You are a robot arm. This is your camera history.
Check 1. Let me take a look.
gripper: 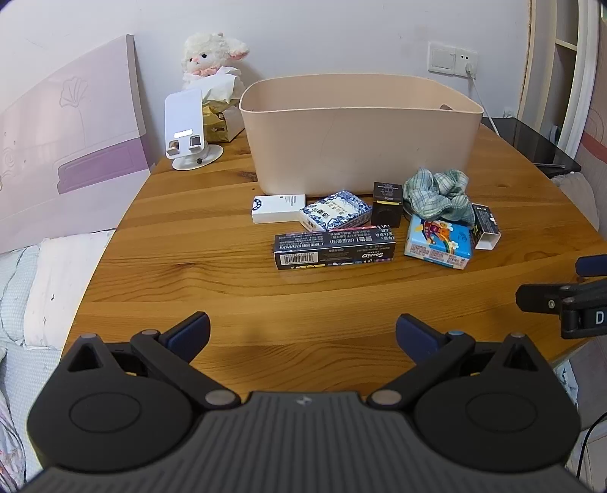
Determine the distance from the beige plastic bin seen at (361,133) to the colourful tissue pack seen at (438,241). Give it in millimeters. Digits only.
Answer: 135
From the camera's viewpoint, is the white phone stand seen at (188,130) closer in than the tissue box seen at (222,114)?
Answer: Yes.
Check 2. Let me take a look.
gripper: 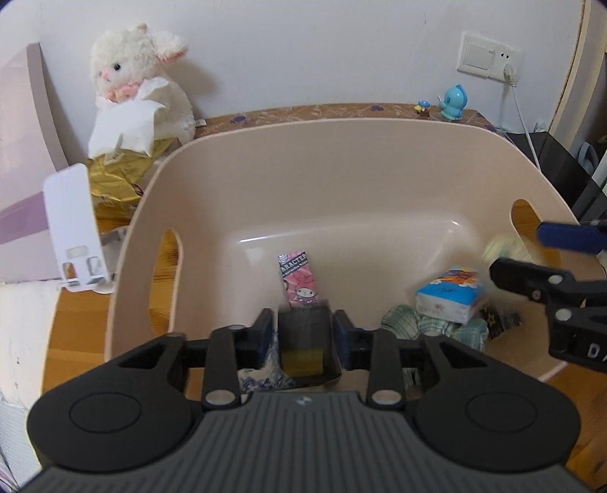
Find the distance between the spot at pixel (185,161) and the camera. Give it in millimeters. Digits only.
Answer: 197
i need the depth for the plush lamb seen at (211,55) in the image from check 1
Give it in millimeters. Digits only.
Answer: 499
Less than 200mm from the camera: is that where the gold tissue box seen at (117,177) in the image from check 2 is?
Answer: No.
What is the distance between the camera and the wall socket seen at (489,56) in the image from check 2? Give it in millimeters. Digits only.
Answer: 389
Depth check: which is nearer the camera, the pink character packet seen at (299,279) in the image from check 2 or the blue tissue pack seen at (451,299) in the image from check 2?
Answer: blue tissue pack
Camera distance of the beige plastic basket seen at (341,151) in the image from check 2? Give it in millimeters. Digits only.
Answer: 224
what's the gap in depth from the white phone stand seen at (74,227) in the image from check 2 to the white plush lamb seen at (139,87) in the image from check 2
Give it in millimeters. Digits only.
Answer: 91
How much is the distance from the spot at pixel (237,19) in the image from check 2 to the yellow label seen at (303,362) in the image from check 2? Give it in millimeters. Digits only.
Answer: 481
